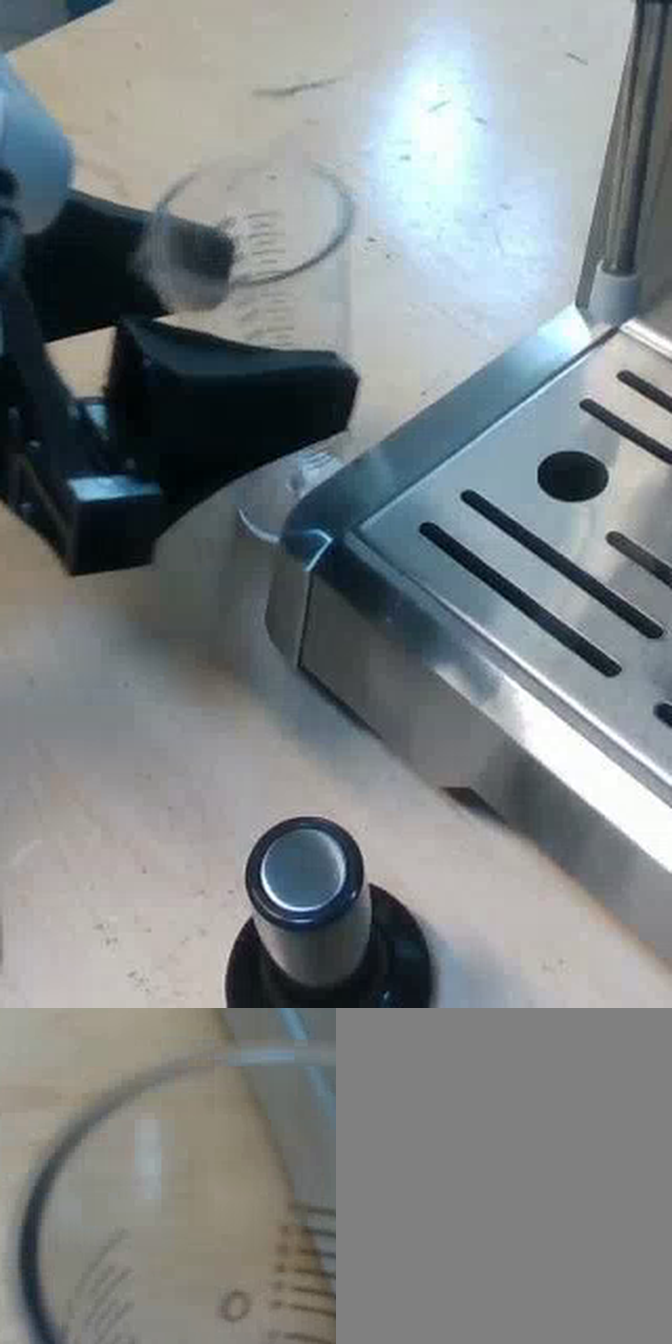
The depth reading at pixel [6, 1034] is 29.9 centimeters.
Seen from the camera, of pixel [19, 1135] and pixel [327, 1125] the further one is pixel [19, 1135].
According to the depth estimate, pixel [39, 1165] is 25.4 centimeters from the camera.
